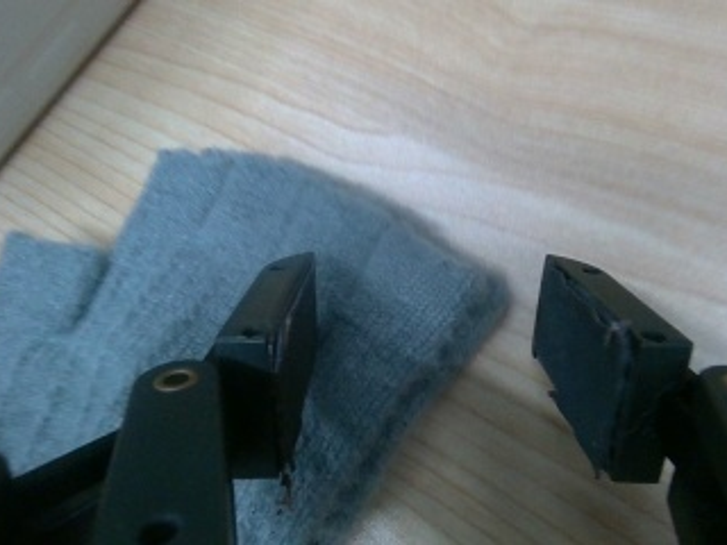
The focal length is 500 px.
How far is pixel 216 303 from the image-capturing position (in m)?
0.10

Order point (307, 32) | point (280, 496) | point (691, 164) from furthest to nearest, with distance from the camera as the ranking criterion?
point (307, 32) → point (691, 164) → point (280, 496)

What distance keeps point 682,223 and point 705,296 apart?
1.8 cm

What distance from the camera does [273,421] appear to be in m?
0.07

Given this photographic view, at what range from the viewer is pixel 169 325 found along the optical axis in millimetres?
104

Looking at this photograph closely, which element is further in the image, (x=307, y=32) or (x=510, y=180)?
(x=307, y=32)

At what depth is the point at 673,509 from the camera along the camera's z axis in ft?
0.22

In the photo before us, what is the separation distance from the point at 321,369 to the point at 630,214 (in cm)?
8.1

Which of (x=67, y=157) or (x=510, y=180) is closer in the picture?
(x=510, y=180)

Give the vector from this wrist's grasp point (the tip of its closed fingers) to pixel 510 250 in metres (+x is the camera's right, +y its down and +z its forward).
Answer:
(0.023, -0.012, 0.007)

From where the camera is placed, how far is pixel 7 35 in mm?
154

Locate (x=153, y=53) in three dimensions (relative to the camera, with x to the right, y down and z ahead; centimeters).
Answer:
(-7.4, -7.7, 17.5)

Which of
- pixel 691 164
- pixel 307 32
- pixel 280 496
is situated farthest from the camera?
pixel 307 32

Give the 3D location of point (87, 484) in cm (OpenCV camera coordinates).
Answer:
(-3.5, 2.7, 6.4)

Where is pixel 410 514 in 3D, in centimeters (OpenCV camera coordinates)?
(1.0, 5.2, 10.5)

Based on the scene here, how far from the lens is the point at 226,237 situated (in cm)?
11.2

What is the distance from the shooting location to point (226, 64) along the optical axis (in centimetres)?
16.5

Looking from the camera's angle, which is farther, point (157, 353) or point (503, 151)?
point (503, 151)

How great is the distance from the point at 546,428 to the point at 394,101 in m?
0.10

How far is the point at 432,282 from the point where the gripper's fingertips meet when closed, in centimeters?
1.9

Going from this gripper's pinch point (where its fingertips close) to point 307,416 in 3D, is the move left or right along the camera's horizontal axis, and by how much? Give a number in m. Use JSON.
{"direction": "left", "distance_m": 0.023}

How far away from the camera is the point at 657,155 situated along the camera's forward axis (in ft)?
0.39

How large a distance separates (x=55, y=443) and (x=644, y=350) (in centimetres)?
11.2

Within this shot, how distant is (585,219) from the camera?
4.62 inches

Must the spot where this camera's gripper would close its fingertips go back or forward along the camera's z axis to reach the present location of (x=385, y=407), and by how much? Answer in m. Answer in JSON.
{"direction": "back", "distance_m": 0.023}

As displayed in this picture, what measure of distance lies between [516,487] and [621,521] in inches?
0.80

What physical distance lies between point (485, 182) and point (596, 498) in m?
0.08
